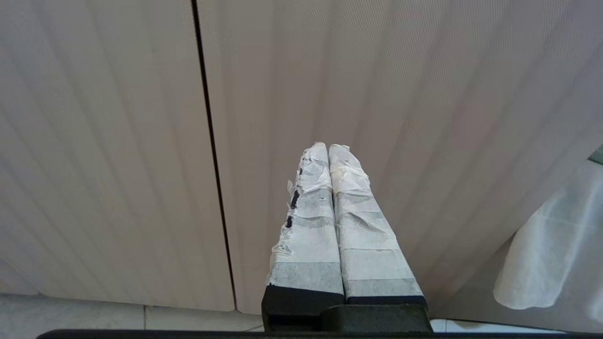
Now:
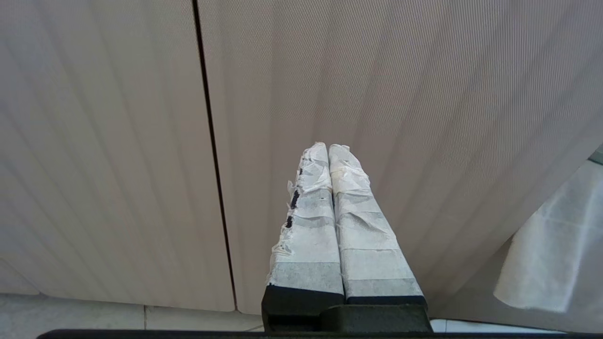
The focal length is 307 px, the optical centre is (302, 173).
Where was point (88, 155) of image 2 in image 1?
[87, 155]
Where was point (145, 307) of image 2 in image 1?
[144, 307]
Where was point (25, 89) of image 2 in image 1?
[23, 89]
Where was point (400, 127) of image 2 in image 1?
[400, 127]
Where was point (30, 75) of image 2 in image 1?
[28, 75]
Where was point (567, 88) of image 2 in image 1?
[567, 88]
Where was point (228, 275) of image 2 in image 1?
[227, 275]
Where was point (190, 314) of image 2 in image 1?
[189, 314]
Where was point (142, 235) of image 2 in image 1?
[141, 235]
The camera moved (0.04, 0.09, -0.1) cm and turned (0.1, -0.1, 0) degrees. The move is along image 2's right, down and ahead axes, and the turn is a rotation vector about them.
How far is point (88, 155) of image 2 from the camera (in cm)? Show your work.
In image 1: (87, 155)
Lens distortion: small
With the camera's turn undone = (87, 155) rotated by (-0.1, 0.1, 0) degrees = (88, 156)
Shift in y = 156 - 155 = 1 px, too small to triangulate
Depth by eye ≈ 37.5 cm
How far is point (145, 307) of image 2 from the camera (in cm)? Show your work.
In image 1: (144, 307)
Lens distortion: small
With the camera's turn undone = (144, 307) rotated by (-0.1, 0.1, 0) degrees = (145, 308)
Shift in y = 308 - 307 = 1 px, too small to triangulate
Depth by eye ≈ 73.2 cm
